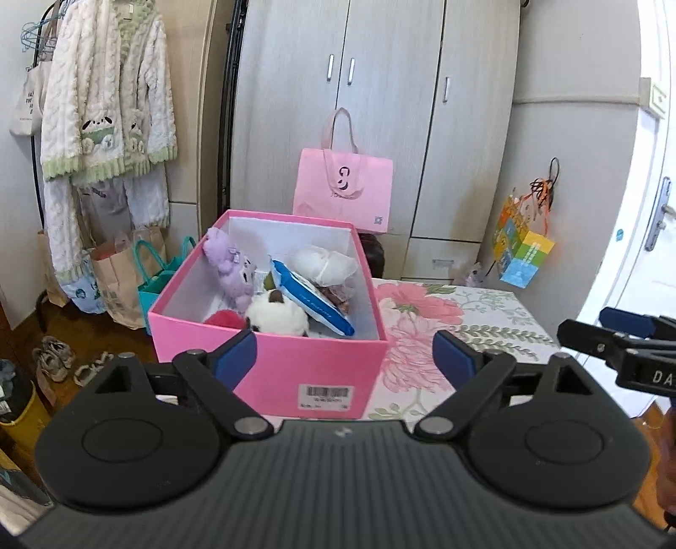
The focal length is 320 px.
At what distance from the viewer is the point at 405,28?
34.59 inches

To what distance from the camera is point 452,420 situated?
0.199ft

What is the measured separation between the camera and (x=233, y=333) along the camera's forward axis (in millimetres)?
228

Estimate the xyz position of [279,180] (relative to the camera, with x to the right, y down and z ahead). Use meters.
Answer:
(-0.221, -0.283, 1.087)

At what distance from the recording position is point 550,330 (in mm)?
786

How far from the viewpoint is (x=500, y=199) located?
1174 mm

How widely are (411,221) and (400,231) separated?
0.06 meters

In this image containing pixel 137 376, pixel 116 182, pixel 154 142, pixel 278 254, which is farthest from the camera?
pixel 116 182

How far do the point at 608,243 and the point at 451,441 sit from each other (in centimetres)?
84.9

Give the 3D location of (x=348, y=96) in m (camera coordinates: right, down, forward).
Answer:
(0.025, -0.560, 0.983)

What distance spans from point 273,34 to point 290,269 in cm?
90.7

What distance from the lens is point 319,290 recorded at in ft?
1.43

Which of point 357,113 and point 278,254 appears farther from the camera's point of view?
point 357,113

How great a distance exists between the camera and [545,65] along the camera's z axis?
814mm

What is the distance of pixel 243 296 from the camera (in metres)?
0.40

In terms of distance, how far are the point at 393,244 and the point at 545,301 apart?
628mm

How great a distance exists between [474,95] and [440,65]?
0.18m

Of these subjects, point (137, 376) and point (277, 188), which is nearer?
point (137, 376)

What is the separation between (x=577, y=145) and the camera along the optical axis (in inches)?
27.88

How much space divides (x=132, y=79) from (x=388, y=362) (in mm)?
1092

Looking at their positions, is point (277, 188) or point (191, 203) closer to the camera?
point (277, 188)

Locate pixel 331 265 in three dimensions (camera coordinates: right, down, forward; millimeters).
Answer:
(-13, 7, 407)

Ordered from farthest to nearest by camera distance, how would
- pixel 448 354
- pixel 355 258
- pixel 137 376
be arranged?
pixel 355 258, pixel 448 354, pixel 137 376
